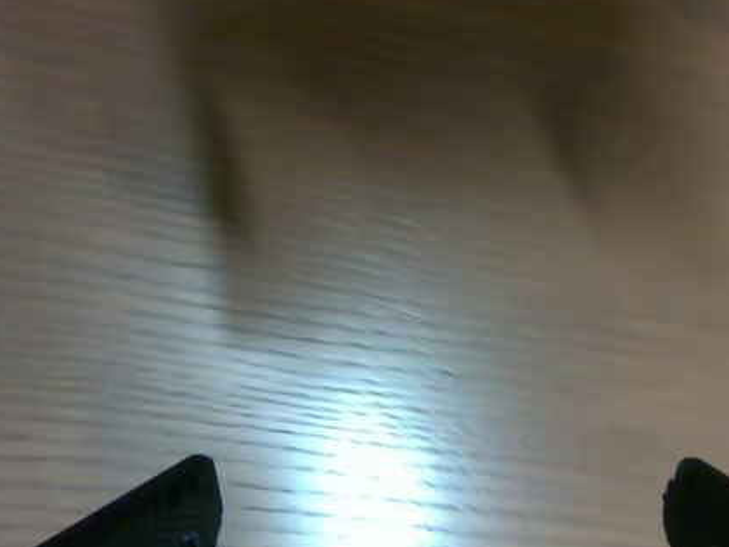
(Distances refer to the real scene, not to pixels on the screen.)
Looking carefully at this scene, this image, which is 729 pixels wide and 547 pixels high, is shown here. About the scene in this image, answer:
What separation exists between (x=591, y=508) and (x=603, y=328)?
0.060 meters

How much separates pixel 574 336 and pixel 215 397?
0.317ft

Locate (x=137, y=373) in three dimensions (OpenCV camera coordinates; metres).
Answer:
(-0.056, 0.025, 0.149)

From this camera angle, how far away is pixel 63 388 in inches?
5.88

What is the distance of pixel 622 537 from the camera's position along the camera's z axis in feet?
0.547

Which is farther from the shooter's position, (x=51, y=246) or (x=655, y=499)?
(x=655, y=499)

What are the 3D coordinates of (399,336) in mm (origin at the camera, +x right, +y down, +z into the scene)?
(9, 17, 147)

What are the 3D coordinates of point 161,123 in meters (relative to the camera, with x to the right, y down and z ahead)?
(-0.044, -0.033, 0.133)

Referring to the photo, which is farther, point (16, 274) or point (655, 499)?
point (655, 499)

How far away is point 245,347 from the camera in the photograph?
0.147 m

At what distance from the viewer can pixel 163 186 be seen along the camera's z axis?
0.448 ft

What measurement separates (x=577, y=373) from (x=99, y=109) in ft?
0.441

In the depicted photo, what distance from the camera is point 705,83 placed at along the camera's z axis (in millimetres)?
130

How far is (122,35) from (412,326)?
0.303 feet

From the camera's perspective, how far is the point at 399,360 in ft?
0.488

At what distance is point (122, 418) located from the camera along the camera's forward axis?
152 mm

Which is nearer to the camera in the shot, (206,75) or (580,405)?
(206,75)

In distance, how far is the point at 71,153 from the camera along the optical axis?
0.441ft

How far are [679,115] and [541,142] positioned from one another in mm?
36

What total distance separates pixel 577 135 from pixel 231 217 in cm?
8.6

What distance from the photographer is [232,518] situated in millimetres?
161
